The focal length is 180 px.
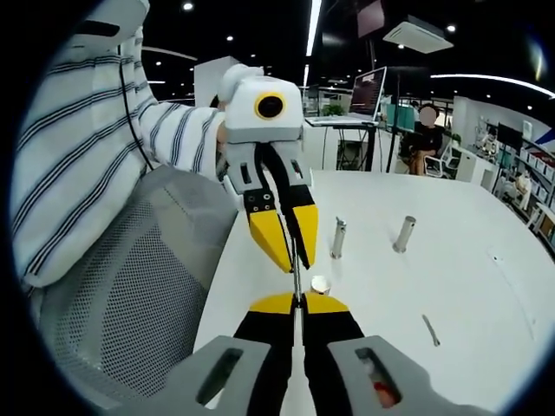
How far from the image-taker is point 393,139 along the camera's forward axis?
1577 millimetres

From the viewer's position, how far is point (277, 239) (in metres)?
0.127

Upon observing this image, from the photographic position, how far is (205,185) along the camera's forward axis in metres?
0.343

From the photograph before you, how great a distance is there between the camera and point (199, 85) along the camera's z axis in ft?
9.289

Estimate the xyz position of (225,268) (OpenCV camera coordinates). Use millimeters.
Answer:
(-97, 85, 259)

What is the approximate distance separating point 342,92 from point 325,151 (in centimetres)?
358.7

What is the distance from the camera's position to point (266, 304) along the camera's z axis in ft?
0.298

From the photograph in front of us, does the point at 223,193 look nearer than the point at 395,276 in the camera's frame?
No

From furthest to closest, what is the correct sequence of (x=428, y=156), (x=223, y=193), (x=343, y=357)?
(x=428, y=156) > (x=223, y=193) > (x=343, y=357)

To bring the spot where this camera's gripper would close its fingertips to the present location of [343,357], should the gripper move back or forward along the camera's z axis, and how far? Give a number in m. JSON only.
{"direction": "back", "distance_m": 0.080}

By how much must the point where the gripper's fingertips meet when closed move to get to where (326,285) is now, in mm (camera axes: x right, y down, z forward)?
(30, 7, 34)

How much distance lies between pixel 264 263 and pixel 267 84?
0.234 meters

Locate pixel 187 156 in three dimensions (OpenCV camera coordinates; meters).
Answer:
(-0.150, -0.082, 0.231)

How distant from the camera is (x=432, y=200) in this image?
1.432 feet

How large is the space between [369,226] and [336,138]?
178.8 centimetres

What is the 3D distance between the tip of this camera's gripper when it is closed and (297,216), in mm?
61

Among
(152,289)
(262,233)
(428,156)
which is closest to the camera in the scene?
(262,233)

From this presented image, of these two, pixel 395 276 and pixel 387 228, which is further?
pixel 387 228

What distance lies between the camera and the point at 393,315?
0.179 m

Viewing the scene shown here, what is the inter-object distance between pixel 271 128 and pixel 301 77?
17.578 ft

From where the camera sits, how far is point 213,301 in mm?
208

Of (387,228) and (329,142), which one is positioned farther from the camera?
(329,142)

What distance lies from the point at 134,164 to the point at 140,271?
6.22 inches

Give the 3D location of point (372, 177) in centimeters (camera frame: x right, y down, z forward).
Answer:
(27.8, -11.8, 56.8)

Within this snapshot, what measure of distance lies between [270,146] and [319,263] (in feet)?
0.596

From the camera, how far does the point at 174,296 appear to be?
20.3cm

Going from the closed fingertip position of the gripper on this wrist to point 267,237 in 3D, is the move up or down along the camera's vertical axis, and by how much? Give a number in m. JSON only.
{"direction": "up", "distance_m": 0.044}
